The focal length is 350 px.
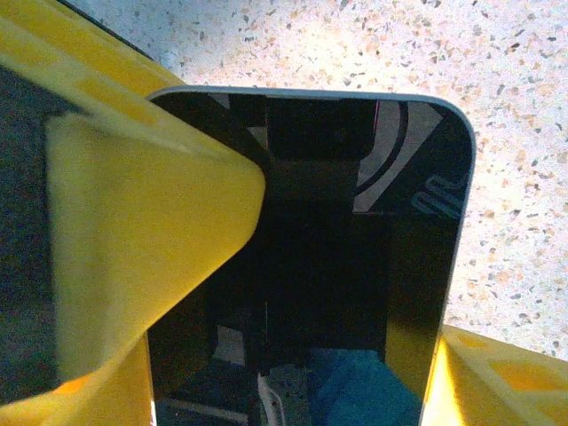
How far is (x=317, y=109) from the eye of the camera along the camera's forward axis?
0.222ft

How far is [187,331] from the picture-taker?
82 mm

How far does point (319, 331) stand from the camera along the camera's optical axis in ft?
0.27

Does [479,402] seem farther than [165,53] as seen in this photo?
No

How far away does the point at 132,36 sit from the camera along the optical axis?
159 mm

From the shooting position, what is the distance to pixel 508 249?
0.13 m

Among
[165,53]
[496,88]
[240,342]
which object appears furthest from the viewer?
[165,53]

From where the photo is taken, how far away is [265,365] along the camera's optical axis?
0.279 feet

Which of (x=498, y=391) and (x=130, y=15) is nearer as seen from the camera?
(x=498, y=391)

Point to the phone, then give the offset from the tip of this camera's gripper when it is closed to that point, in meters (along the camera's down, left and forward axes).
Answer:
(399, 177), offset (-0.043, -0.022, -0.022)

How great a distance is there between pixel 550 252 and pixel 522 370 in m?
0.07

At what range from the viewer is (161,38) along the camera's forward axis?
0.15 meters

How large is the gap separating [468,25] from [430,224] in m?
0.09

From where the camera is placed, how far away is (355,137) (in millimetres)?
69

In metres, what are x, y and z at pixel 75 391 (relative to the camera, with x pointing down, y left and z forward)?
(0.031, 0.038, 0.062)

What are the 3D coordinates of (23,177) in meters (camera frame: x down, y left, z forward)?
(-0.003, 0.023, 0.031)

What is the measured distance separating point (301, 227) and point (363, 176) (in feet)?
0.06

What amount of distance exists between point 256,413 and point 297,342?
0.02 metres
